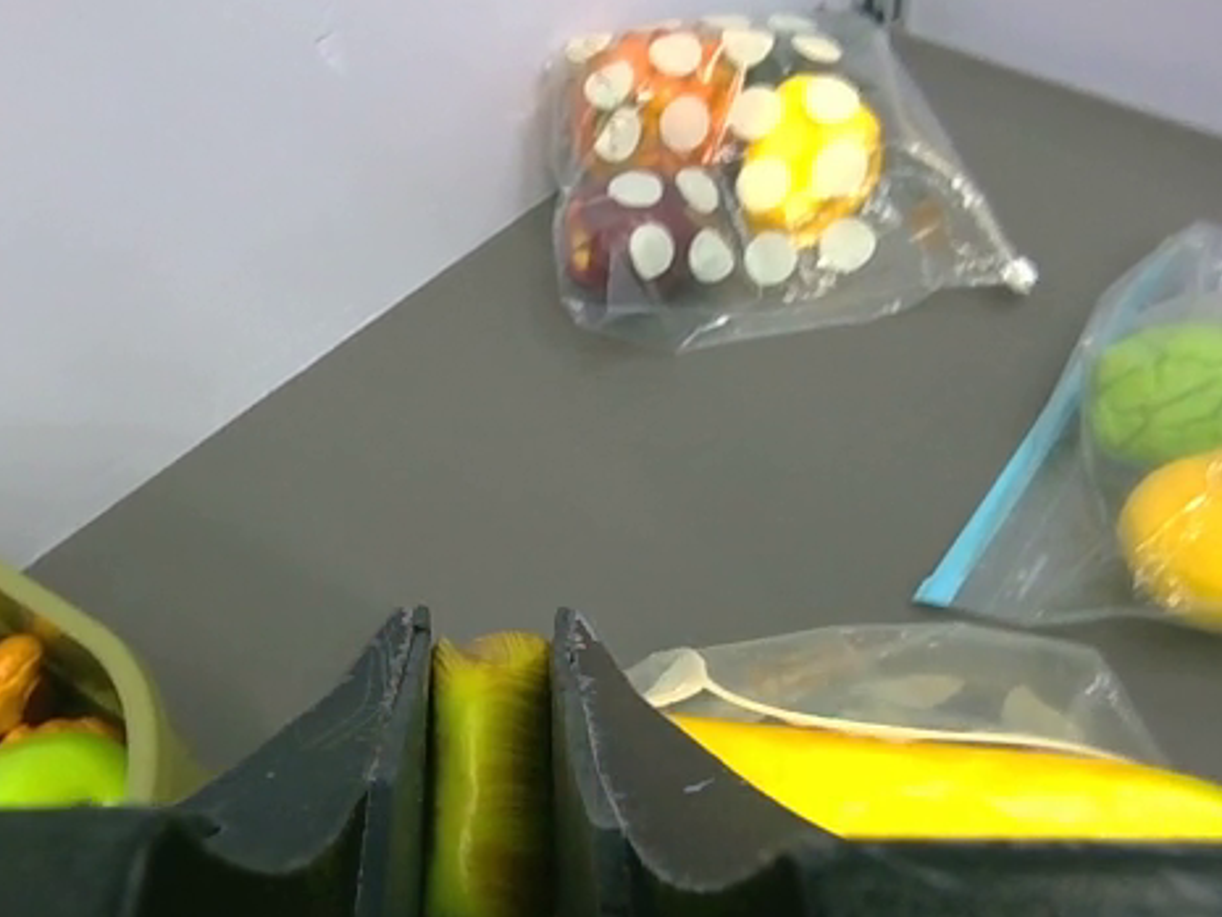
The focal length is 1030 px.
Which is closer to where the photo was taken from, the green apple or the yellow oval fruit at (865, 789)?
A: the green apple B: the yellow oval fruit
B: the yellow oval fruit
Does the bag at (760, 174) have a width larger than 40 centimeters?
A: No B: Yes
A: No
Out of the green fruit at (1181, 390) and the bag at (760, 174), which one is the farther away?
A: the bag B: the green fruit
A: the bag
